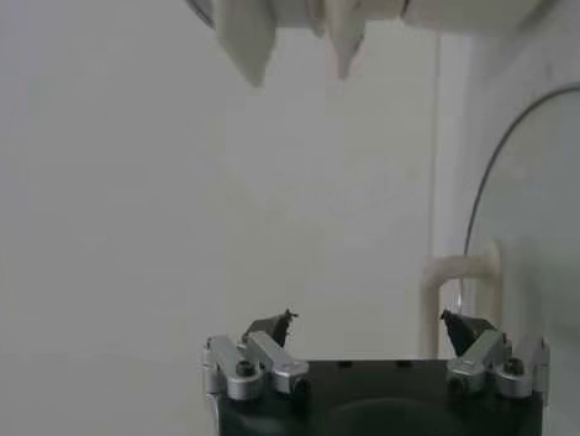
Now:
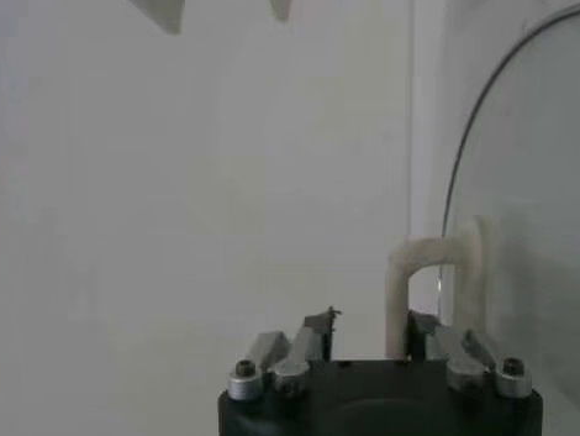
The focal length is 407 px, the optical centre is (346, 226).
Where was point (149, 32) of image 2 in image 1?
[208, 74]
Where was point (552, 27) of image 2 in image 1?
[557, 96]
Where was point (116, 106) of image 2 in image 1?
[174, 136]
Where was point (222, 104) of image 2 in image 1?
[267, 137]
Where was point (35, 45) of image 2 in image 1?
[110, 81]
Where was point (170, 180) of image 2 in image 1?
[217, 203]
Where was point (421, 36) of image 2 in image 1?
[446, 87]
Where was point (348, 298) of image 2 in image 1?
[370, 317]
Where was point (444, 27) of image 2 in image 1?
[469, 83]
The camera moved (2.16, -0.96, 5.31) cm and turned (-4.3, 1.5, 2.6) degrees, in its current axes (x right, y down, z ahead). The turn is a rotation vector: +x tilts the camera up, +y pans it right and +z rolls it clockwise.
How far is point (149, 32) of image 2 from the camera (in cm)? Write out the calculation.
Same point in image 1: (208, 74)
Lens distortion: small
Without the rotation = (208, 74) rotated by (4.3, -1.5, -2.6) degrees = (184, 43)
Parallax in x = 184 - 149 = 35 px
Pixels from centre = 184 - 346 = -162 px
Depth = (focal length × move right - pixels from centre × move ahead) / parallax = (407 × 2.16 - (-162) × 5.31) / 35 = (879.12 - (-860.22)) / 35 = 1739.34 / 35 = 49.7 cm
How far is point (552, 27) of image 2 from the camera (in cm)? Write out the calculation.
Same point in image 1: (557, 96)
Lens distortion: small
Without the rotation = (557, 96) rotated by (4.3, -1.5, -2.6) degrees = (542, 54)
Parallax in y = 54 - 27 = 27 px
Pixels from centre = 54 - 226 = -172 px
Depth = (focal length × move down - pixels from centre × move ahead) / parallax = (407 × (-0.96) - (-172) × 5.31) / 27 = (-390.72 - (-913.32)) / 27 = 522.6 / 27 = 19.4 cm
